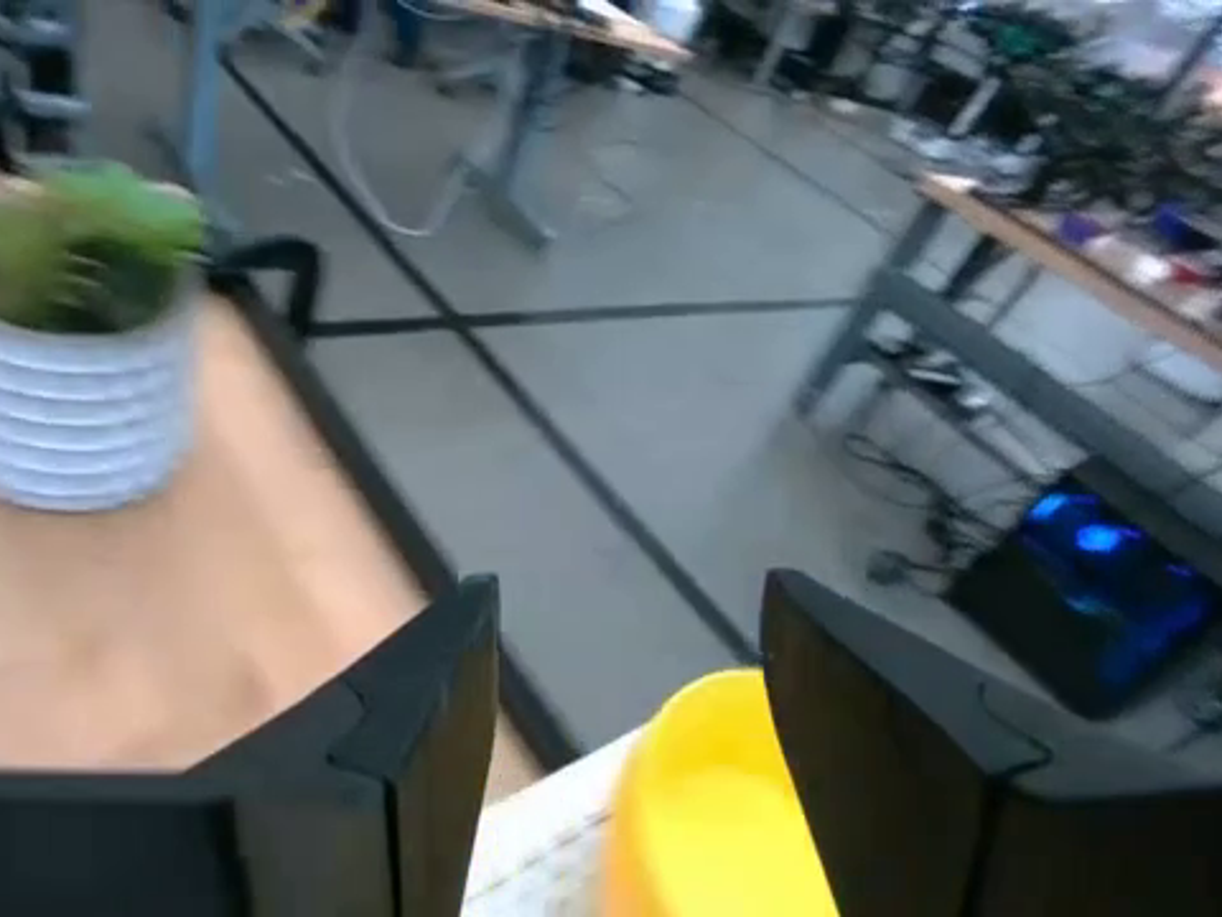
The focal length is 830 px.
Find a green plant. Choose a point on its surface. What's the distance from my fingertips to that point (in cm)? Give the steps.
Where the fingertips would meet: pixel (625, 604), depth ≈ 10.9 cm
Green plant: pixel (77, 243), depth ≈ 40.6 cm
Forward = object depth − fingertip depth = 40.6 − 10.9 = 29.7 cm
Right of the fingertips ≈ -24.3 cm
Down from the fingertips ≈ -12.8 cm
Straight-line distance = √(forward² + right² + down²) = √(29.7² + (-24.3)² + (-12.8)²) = 40.5 cm
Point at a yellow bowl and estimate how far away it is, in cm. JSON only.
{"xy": [711, 852], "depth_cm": 28.6}
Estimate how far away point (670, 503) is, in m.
2.14
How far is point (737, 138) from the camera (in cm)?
519.5
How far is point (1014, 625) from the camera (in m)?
2.13
